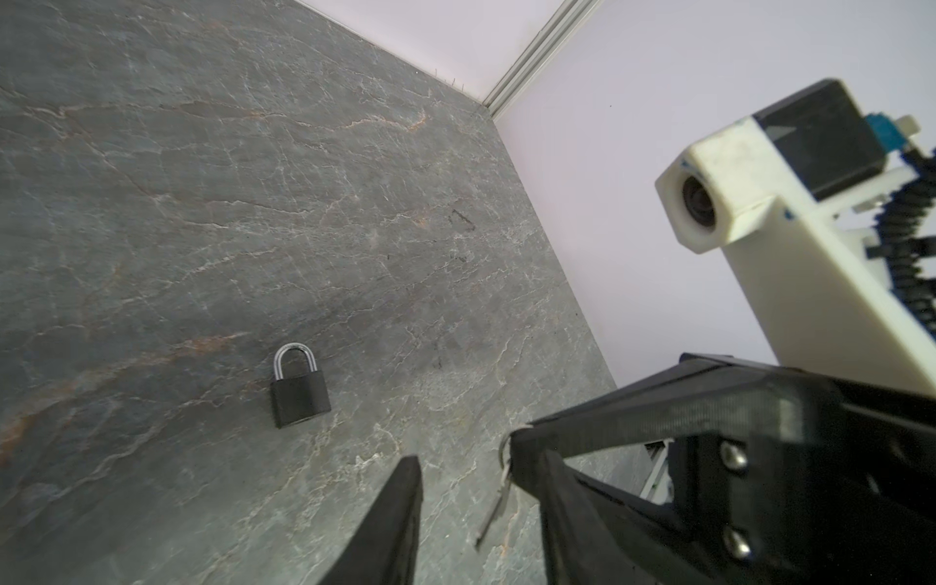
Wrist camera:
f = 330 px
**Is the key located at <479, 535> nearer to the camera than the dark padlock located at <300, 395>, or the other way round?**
Looks like the dark padlock.

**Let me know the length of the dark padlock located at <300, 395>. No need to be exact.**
It comes to about 0.05 m.

